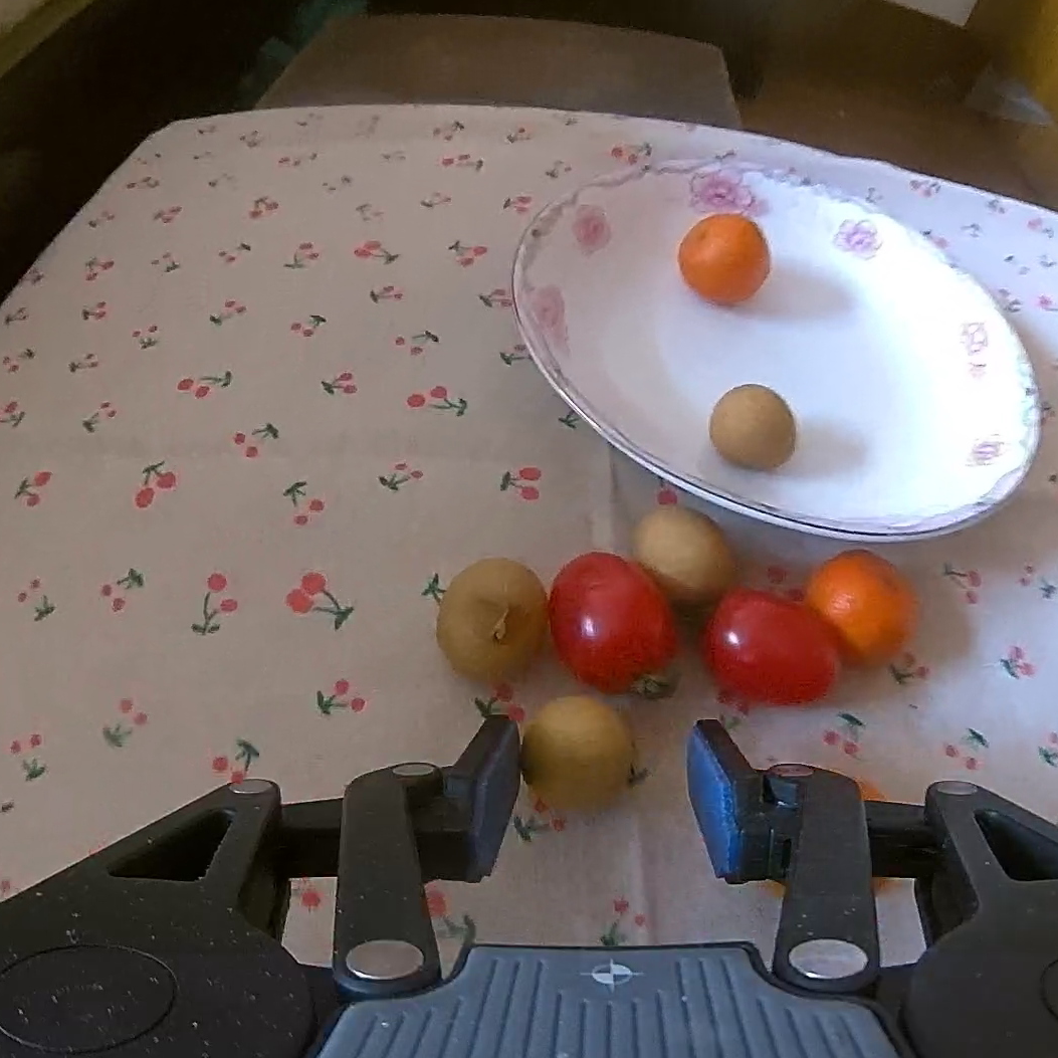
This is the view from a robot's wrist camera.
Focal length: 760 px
Determine whether the tomato near (766, 648) or the round orange fruit near (726, 249) is closer to the camera.
(a) the tomato
(b) the round orange fruit
=> (a)
Would the tomato near (766, 648) go between two walls 2 cm apart?
(a) No
(b) Yes
=> (a)
Give the 3D distance separating the cherry-print cloth near (186, 512) and the tomato near (766, 648).
(a) 28 cm
(b) 49 cm
(c) 16 cm
(d) 10 cm
=> (c)
